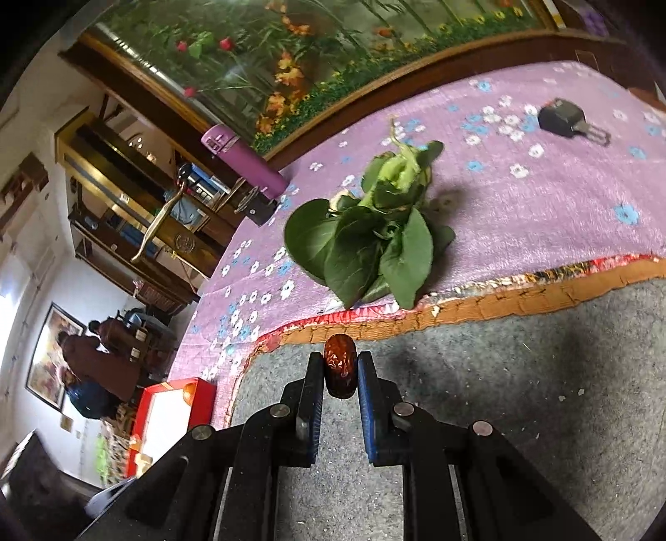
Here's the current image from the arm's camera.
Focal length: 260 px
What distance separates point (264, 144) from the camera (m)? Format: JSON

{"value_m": 1.23}

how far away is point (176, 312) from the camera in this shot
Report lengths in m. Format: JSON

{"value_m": 3.70}

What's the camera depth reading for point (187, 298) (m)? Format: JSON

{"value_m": 3.44}

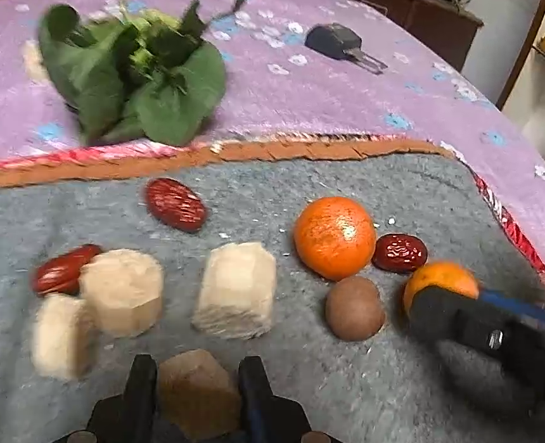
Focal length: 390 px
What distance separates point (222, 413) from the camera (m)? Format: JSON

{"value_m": 0.10}

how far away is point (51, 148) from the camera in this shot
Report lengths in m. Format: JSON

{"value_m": 0.20}

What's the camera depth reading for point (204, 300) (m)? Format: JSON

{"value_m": 0.13}

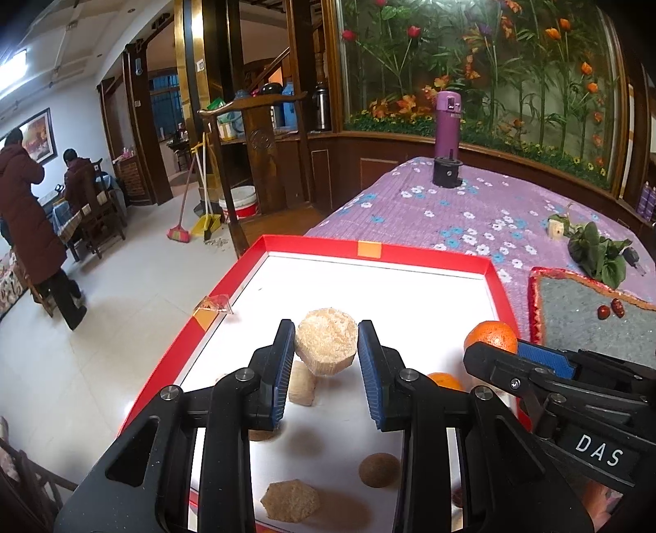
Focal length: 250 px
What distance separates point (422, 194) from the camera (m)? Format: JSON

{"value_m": 0.47}

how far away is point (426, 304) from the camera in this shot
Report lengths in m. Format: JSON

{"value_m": 0.22}

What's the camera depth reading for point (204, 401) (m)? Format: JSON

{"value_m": 0.07}

